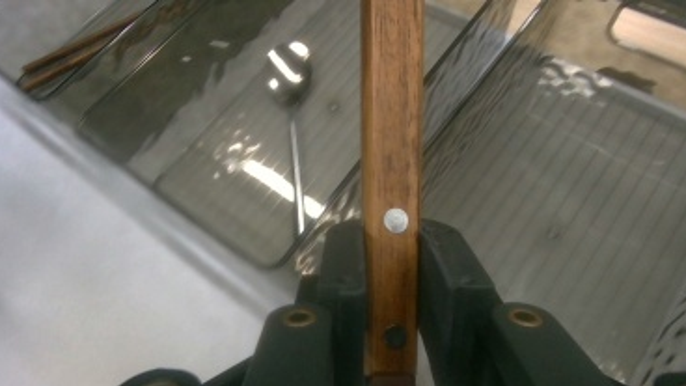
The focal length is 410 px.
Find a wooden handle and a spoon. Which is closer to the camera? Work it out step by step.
Wooden handle: pixel (399, 299), depth ≈ 8.2 cm
Spoon: pixel (289, 64), depth ≈ 29.7 cm
Compare the depths: 8.2 < 29.7
Closer: wooden handle
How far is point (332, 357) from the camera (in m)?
0.068
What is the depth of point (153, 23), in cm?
25.8
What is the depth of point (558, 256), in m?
0.245
